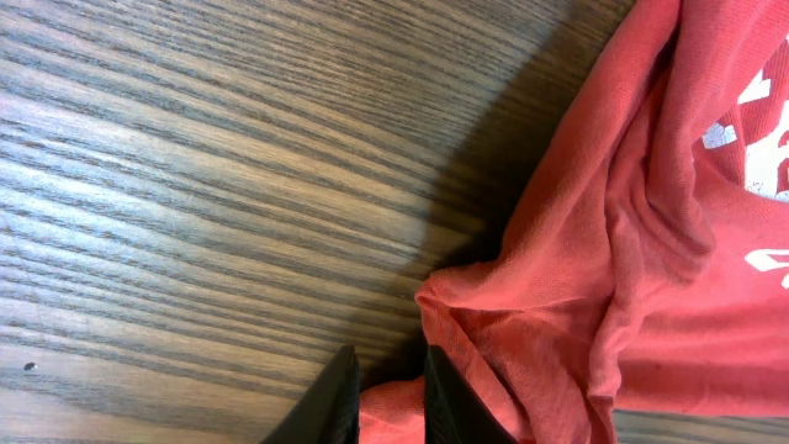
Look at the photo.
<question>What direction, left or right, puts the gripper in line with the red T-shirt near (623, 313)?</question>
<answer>right</answer>
